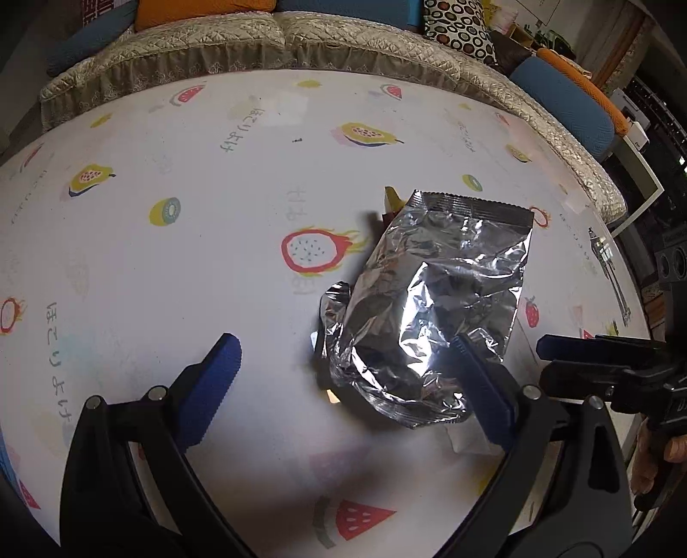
1. Estimate depth: pixel column 438, row 462.
118 millimetres
2. What's the camera depth reading for the quilted sofa located at column 301, row 47?
642 millimetres
3. Depth reading at the round table located at column 172, row 279?
134 millimetres
4. What's the distance from my viewpoint to the crumpled silver foil bag located at column 434, row 313?
115 millimetres
5. How far into the scene is pixel column 180, row 188, counting from the camera?
165 millimetres
6. Calculate the distance from the round table located at column 172, row 279 to the crumpled silver foil bag located at column 434, row 313.
146 millimetres
7. Camera-to-pixel column 287, row 143 range?
212 millimetres
8. What's the range from the camera to pixel column 245, row 446?
104 millimetres
